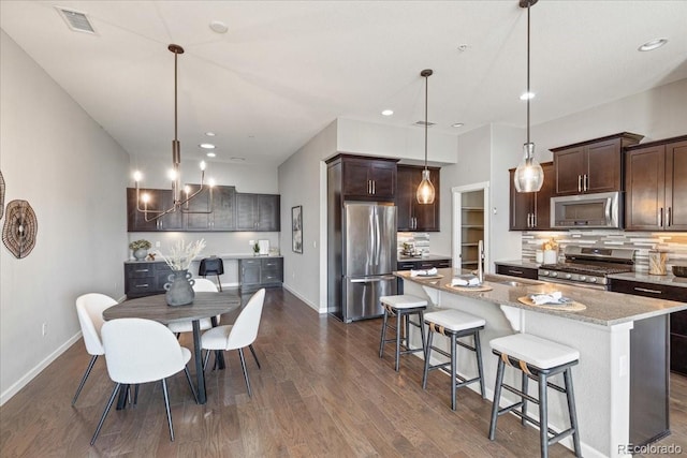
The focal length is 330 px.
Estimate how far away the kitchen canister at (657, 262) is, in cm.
353.7
